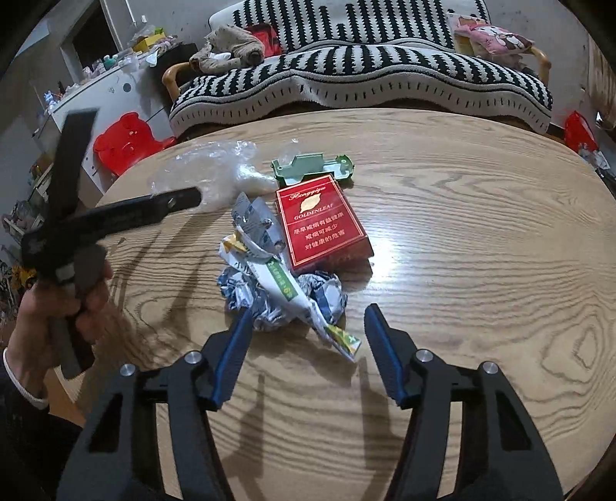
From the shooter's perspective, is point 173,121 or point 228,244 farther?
point 173,121

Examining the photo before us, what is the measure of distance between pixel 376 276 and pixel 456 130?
10.96 inches

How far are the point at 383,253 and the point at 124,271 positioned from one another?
302 mm

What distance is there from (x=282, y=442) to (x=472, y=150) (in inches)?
14.33

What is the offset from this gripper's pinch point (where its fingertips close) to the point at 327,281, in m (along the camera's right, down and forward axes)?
(0.010, -0.018, 0.023)

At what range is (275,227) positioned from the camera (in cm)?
18.2

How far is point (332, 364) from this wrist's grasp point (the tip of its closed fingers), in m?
0.038

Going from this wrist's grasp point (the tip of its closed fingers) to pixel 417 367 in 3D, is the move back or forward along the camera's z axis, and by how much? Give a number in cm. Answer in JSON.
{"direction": "back", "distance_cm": 5.9}

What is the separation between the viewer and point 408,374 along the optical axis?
0.069 meters

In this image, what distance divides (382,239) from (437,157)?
147 mm

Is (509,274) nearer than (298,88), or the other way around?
(509,274)

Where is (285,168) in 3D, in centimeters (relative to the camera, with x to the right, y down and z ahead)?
(-2.4, -8.4, 22.7)

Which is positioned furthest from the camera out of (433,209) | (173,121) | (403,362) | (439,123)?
(173,121)

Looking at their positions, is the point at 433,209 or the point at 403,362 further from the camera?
the point at 433,209

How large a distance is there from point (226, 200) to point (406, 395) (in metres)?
0.246

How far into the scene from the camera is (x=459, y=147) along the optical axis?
0.241 m

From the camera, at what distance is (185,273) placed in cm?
20.8

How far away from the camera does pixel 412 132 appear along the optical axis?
27.3 centimetres

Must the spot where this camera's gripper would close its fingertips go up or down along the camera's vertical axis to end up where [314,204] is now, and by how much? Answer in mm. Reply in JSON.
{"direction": "up", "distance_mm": 76}

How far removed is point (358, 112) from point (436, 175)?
0.644 ft

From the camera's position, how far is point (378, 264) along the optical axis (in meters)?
0.173

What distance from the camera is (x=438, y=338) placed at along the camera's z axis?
132mm

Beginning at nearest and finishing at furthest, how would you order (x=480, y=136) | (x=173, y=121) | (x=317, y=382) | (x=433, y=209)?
(x=317, y=382) → (x=433, y=209) → (x=480, y=136) → (x=173, y=121)

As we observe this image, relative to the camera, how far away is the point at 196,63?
30.10 inches

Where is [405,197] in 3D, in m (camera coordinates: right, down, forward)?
(0.091, -0.052, 0.206)

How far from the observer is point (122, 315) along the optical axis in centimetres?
19.4

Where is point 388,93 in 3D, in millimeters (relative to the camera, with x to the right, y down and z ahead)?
(259, -522, 616)
